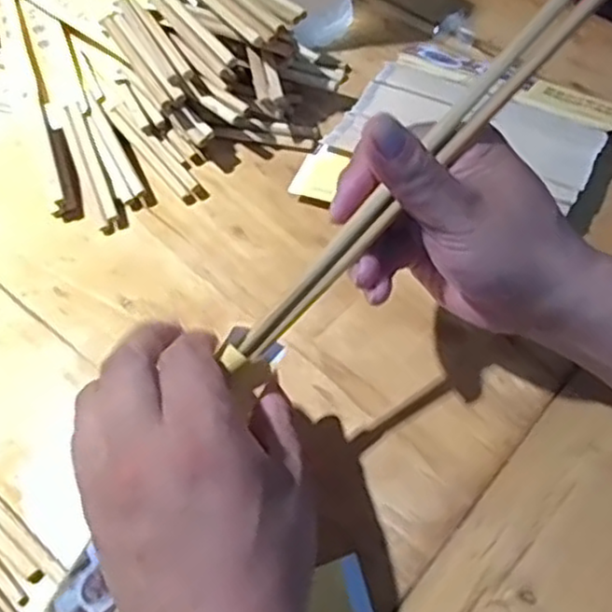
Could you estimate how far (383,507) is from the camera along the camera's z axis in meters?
0.36

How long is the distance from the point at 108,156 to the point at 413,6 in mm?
258

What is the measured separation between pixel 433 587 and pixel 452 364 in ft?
0.36

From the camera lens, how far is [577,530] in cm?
34.1

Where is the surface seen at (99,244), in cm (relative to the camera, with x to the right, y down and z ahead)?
(-12.7, -3.9, 46.3)

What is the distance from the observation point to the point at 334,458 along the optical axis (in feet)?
1.22

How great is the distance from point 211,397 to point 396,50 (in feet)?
1.06

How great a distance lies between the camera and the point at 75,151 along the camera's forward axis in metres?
0.48

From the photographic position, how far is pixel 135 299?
17.25 inches

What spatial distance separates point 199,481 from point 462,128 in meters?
0.18

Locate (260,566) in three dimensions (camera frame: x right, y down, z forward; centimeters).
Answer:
(-1.5, 9.2, 27.2)

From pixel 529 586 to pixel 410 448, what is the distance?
8.3 cm

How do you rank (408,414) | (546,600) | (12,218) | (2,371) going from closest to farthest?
(546,600), (408,414), (2,371), (12,218)

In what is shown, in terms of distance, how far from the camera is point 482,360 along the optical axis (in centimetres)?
38.8

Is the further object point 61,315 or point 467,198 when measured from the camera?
point 61,315

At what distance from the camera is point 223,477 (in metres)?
0.27

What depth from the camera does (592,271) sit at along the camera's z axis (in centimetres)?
29.8

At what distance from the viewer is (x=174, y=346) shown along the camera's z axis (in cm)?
30.1

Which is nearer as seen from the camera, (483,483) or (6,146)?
(483,483)

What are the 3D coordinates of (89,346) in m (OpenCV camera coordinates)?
(-0.121, 0.021, 0.430)

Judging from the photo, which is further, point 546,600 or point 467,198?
point 546,600

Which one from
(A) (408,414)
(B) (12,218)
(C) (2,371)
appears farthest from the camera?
(B) (12,218)

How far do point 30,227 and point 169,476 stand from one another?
271 mm
